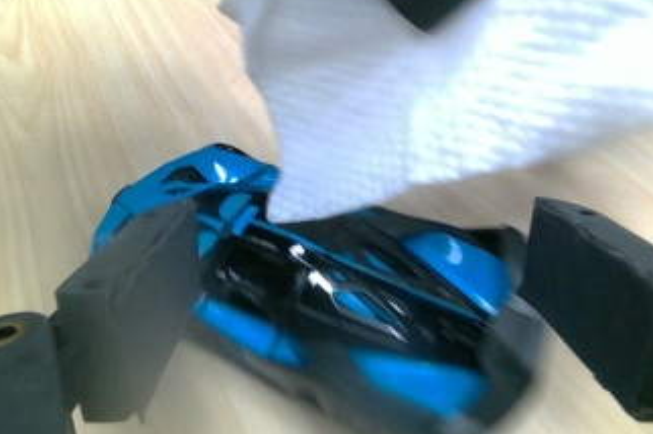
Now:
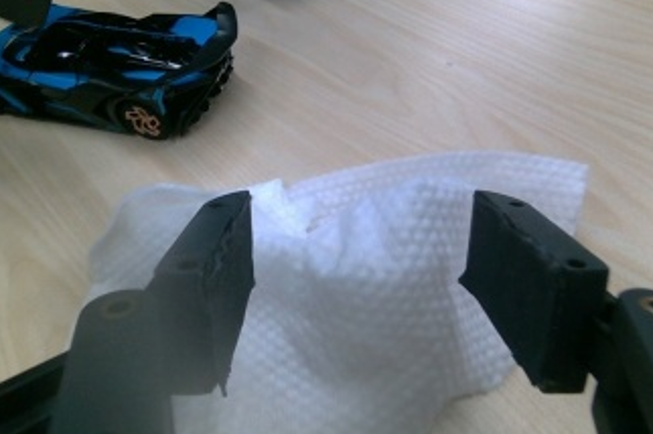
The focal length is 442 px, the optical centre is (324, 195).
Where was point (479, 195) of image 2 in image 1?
on the gripper
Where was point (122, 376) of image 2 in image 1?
on the gripper
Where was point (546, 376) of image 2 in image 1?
on the gripper
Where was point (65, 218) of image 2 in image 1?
out of view
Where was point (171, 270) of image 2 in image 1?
on the gripper
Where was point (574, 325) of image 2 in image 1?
on the gripper
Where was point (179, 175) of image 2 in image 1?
out of view
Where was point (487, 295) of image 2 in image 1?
on the gripper
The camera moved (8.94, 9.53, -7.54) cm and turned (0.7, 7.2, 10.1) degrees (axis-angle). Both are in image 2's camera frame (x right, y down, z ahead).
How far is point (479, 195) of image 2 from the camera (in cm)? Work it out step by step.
In image 1: it moves with the camera, so can't triangulate
Depth ≈ 9.3 cm
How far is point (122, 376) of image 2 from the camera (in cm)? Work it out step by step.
In image 1: it moves with the camera, so can't triangulate
Depth ≈ 5.3 cm
